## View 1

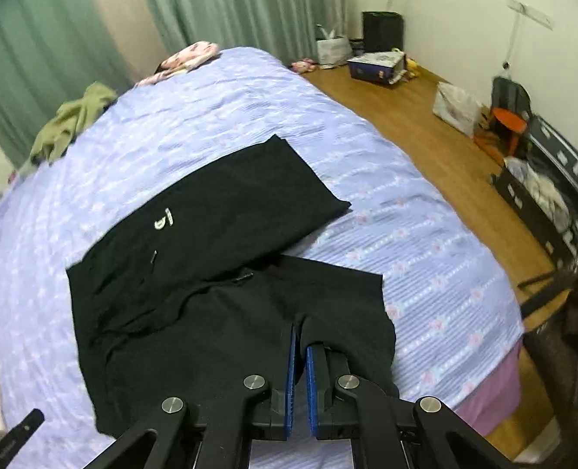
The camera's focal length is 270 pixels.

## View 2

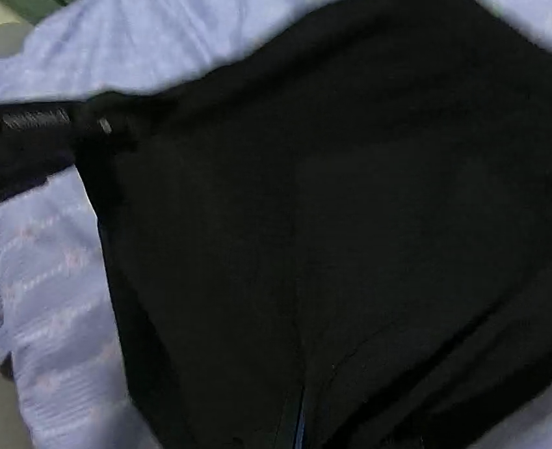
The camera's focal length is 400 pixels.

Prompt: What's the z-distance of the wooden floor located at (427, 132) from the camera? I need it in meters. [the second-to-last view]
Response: The photo places the wooden floor located at (427, 132) at a depth of 1.366 m.

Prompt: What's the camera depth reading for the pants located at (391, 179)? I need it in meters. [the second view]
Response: By my estimate, the pants located at (391, 179) are 0.171 m from the camera.

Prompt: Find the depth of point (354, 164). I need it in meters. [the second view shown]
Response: In camera coordinates, point (354, 164) has a depth of 0.187 m.

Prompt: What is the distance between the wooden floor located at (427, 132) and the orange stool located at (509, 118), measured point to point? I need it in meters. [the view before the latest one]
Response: distance from the wooden floor located at (427, 132) to the orange stool located at (509, 118) is roughly 0.540 m

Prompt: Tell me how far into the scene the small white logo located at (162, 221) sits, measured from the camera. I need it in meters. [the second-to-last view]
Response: Seen from the camera, the small white logo located at (162, 221) lies at a depth of 0.462 m.

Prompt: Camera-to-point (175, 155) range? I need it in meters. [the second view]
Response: The depth of point (175, 155) is 0.244 m.

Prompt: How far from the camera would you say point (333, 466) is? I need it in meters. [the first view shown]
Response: Point (333, 466) has a depth from the camera of 0.229 m.

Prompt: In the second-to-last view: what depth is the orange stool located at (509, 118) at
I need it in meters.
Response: The orange stool located at (509, 118) is at a depth of 1.010 m.

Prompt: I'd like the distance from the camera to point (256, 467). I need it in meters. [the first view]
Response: The depth at point (256, 467) is 0.234 m.

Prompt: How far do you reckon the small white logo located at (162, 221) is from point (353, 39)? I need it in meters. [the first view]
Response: The distance from the small white logo located at (162, 221) to point (353, 39) is 2.484 m.

